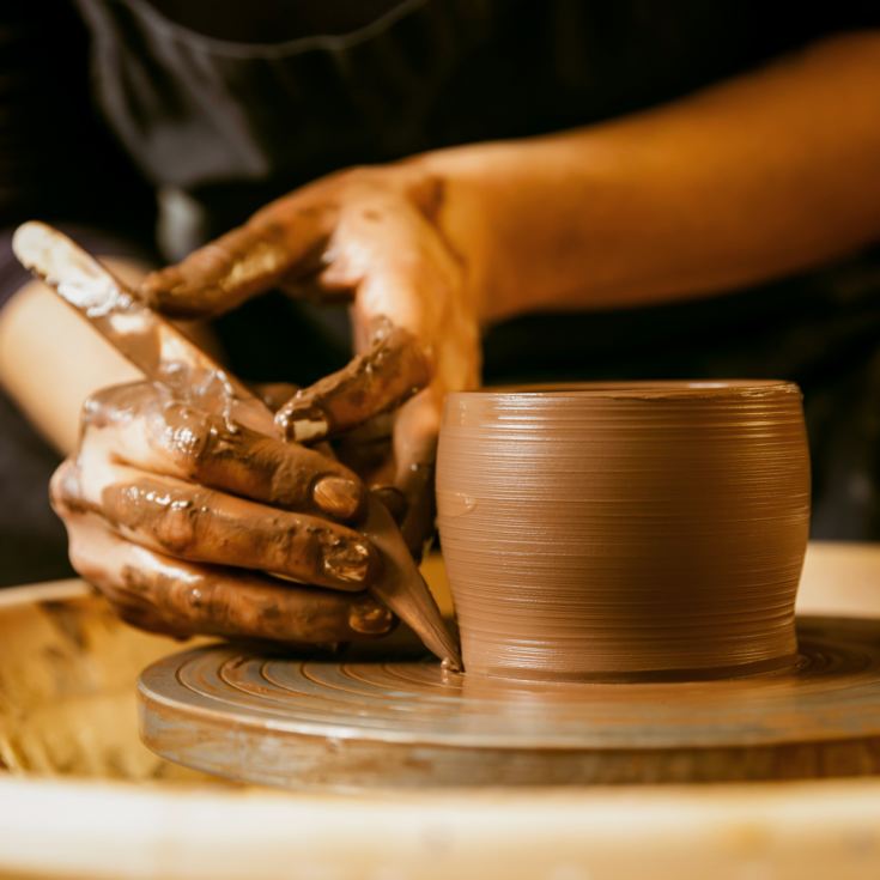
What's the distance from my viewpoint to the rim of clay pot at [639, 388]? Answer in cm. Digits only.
63.0
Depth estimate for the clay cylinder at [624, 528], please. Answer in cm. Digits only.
55.8
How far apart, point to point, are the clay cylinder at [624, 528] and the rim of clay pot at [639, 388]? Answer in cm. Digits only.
8.6
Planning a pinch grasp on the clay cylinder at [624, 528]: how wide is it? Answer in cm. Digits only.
11.1
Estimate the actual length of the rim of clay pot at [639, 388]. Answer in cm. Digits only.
11.4
